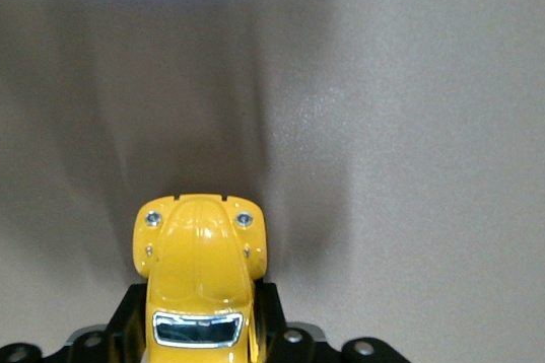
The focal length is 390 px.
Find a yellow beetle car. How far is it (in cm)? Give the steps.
Location: (199, 243)
Edge pixels: (146, 297), (253, 297)
Size in the image = 253 − 146 = 107 px
Actual size ≈ 3.4 cm
Depth = focal length × actual size / size in the image = 390 × 3.4 / 107 = 12.4 cm
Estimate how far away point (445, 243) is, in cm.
14.9
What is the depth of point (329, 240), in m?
0.15
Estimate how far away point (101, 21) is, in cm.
12.9
